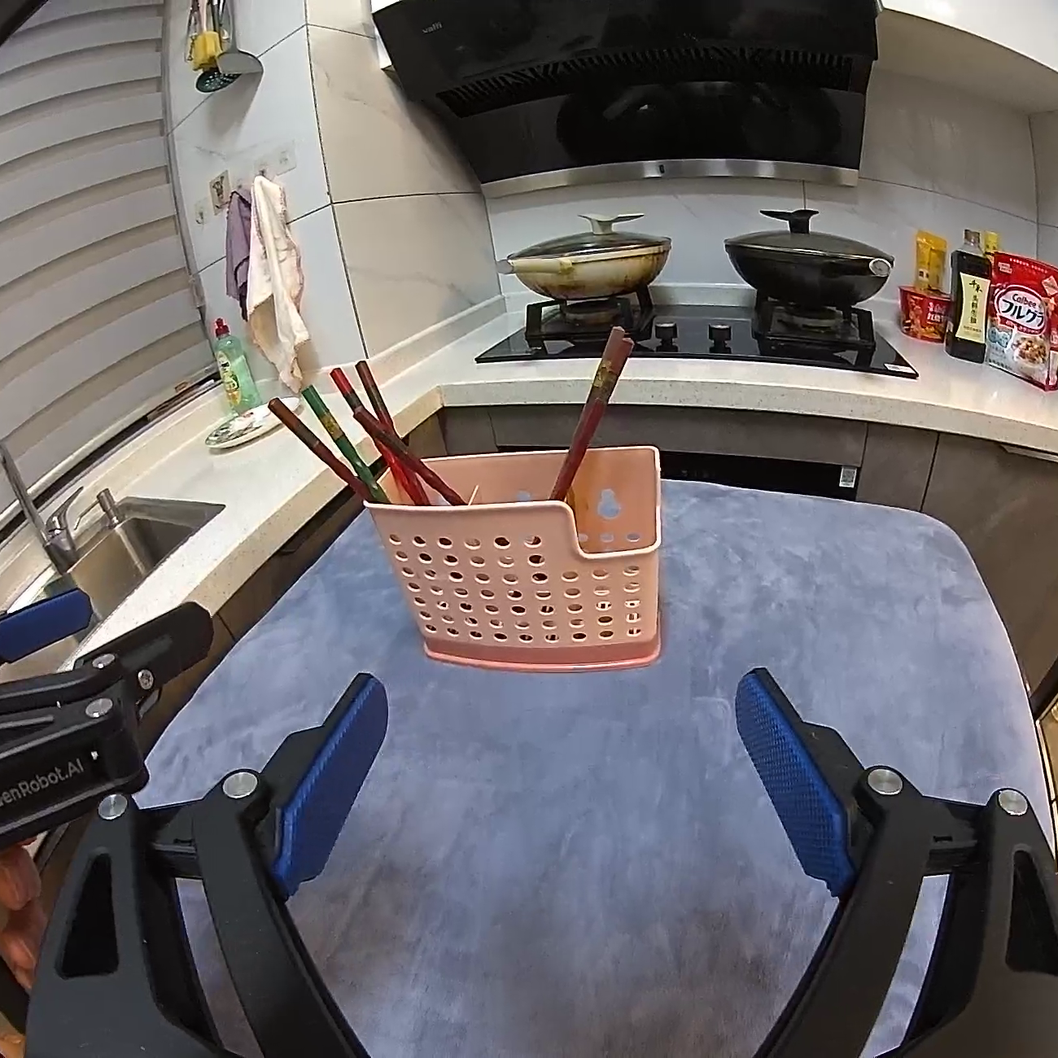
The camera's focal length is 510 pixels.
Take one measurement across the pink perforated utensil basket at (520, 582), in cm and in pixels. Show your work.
True size ≈ 15.7 cm
Opposite edges: (511, 453), (522, 670)
Size in the image = √((522 - 511)² + (670 - 453)²) = 217 px
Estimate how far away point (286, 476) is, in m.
0.58
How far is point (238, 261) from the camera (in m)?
0.68
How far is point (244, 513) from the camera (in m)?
0.52
